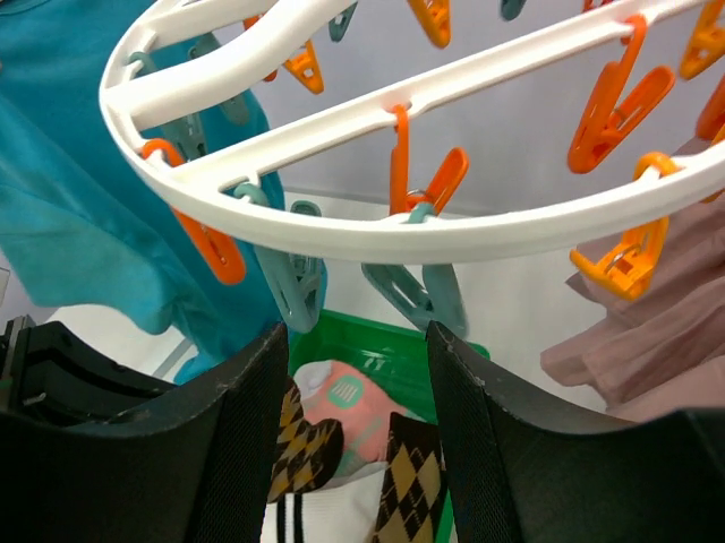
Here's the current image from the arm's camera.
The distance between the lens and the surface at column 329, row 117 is 154 millimeters.
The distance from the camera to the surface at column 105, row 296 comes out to 387 millimeters.
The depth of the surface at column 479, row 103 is 662 millimeters.
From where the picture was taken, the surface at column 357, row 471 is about 488 millimeters away.
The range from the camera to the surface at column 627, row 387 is 265 millimeters.
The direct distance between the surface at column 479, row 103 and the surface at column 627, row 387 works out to 512 millimeters.
